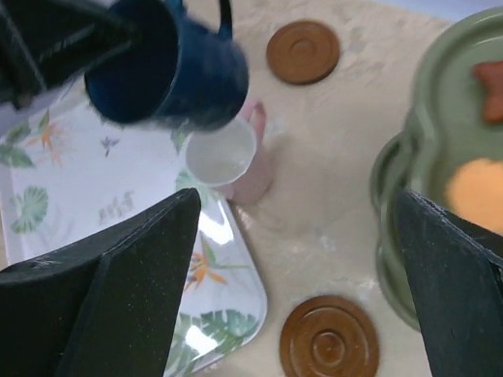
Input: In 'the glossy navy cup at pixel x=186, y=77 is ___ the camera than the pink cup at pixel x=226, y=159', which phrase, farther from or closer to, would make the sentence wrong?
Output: farther from
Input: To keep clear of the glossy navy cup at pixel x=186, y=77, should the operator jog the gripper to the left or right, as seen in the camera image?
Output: right
